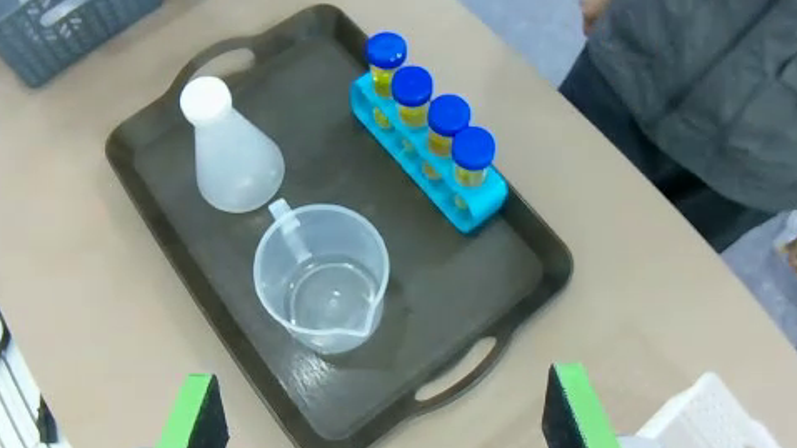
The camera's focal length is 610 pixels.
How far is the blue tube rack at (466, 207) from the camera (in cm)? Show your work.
True span ~ 17.3 cm
Edges: (356, 79), (491, 214)
Apparent span = sqrt((491 - 356)**2 + (214 - 79)**2) = 191 px
Distance from the camera = focal length * true span / apparent span = 610 * 17.3 / 191 = 55.3 cm
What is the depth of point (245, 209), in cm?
55.2
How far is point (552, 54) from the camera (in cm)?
174.1
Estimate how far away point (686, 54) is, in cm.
57.8
